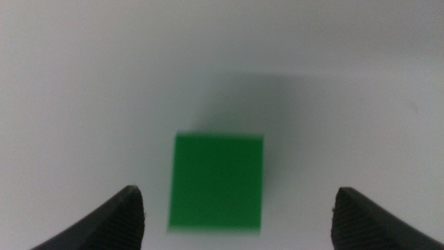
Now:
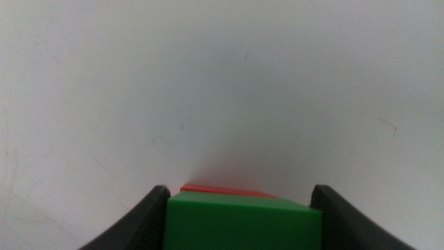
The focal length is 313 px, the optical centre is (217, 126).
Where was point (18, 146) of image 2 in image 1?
out of view
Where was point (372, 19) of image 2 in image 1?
[85, 168]
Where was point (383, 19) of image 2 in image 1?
[97, 162]
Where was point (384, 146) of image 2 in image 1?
out of view
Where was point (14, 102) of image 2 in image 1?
out of view
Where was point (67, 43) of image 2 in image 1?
out of view
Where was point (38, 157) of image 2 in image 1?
out of view
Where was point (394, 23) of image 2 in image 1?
[110, 160]
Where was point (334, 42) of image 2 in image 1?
[50, 215]
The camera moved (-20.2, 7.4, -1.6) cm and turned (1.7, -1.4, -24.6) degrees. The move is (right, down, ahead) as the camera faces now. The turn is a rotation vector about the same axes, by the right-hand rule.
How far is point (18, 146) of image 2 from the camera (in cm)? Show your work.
Match in image 1: out of view, so can't triangulate
Depth ≈ 18.9 cm
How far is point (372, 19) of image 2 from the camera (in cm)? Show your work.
Match in image 1: (85, 168)
Lens distortion: small
With the camera's turn undone = (85, 168) rotated by (-1.7, 1.4, 24.6) degrees = (86, 120)
Shift in x = 86 − 372 = -286 px
Pixels from centre = 86 − 217 = -131 px
Depth = (focal length × move right − pixels from centre × move ahead) / shift = (313 × (-20.2) − (-131) × (-1.6)) / (-286) = (-6322.6 − 209.6) / (-286) = -6532.2 / (-286) = 22.8 cm
